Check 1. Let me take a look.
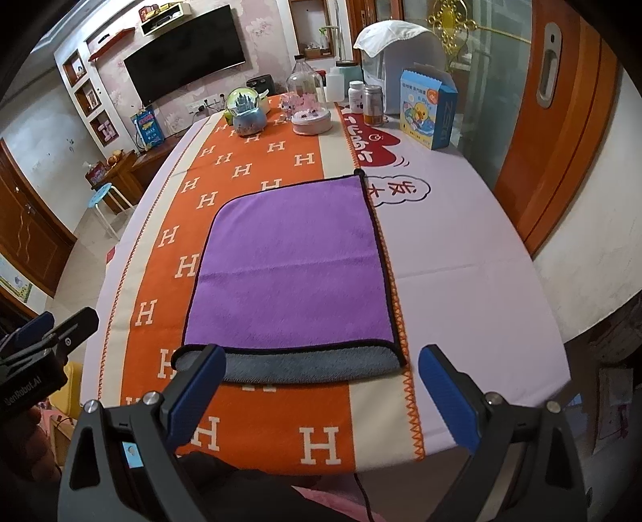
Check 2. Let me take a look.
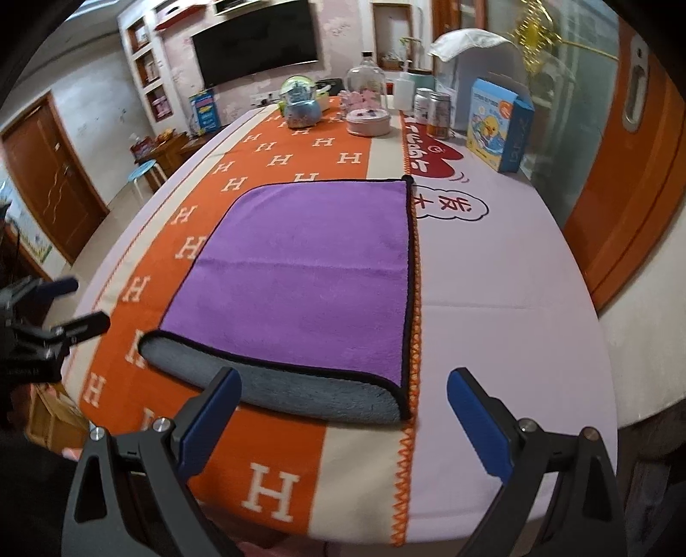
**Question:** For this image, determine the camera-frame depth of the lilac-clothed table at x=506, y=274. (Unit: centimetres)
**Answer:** 27.4 cm

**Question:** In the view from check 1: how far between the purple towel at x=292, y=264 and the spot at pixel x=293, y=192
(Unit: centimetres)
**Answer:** 16.0 cm

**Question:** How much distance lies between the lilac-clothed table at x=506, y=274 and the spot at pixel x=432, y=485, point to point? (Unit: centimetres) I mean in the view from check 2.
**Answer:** 24.6 cm

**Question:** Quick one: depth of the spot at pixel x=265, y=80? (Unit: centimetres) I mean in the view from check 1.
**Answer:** 146.9 cm

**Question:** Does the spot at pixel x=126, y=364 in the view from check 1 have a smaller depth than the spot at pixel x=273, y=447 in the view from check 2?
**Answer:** no

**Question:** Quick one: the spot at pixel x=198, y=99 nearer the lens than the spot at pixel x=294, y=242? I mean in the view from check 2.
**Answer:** no

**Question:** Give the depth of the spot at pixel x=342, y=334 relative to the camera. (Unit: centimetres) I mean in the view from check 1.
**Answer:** 28.5 cm

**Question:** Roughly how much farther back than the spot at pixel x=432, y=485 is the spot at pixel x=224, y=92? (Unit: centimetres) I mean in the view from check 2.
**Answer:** 155.6 cm

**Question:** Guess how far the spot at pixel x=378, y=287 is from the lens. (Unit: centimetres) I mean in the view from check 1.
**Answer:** 31.0 cm

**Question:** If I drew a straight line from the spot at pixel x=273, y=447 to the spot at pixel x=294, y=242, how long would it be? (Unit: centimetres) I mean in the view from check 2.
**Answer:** 23.6 cm

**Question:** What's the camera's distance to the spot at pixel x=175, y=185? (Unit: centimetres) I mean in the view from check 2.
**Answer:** 50.8 cm

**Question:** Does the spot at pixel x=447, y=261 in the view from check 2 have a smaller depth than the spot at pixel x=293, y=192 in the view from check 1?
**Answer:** yes

